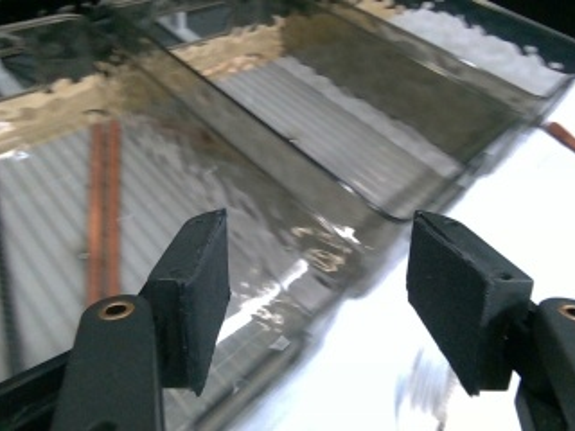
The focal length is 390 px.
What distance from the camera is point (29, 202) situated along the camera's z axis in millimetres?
247

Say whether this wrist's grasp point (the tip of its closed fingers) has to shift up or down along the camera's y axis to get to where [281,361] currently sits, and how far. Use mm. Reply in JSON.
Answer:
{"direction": "down", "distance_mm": 56}

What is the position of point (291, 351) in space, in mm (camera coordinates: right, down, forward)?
(2, 59, 169)

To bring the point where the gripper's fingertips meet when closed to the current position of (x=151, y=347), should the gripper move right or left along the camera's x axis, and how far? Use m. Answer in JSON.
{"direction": "left", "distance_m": 0.029}

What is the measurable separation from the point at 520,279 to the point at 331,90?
330mm

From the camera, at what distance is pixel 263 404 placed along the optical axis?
19.2 cm

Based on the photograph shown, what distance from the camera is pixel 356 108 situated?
1.180ft

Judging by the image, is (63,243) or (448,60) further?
(448,60)

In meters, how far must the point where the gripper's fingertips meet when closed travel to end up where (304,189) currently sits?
0.101

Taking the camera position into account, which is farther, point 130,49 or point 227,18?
point 227,18

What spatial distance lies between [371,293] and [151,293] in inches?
7.50

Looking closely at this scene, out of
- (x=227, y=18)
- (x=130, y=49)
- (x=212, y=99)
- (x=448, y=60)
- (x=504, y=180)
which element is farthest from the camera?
(x=227, y=18)

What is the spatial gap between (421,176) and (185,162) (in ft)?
0.614

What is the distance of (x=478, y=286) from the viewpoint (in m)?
0.072

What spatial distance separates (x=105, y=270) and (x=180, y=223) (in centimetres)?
5.3

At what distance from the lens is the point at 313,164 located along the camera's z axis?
19.7 centimetres

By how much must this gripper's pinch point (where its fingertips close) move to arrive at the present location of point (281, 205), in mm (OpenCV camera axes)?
(-12, -12, 76)

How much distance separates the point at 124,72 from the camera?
0.260 metres

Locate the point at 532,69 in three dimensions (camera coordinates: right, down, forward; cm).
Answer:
(24.8, -14.8, 39.2)

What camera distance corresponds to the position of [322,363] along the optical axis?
8.25 inches

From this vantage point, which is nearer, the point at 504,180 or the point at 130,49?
the point at 130,49

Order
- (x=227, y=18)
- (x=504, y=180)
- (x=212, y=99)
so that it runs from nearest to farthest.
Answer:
(x=212, y=99), (x=504, y=180), (x=227, y=18)

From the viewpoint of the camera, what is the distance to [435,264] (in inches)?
3.43

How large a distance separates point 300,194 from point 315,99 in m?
0.180

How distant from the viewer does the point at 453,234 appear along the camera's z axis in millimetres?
86

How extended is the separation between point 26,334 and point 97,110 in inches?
7.15

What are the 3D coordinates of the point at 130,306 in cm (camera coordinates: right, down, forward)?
(-2.7, 1.6, 6.7)
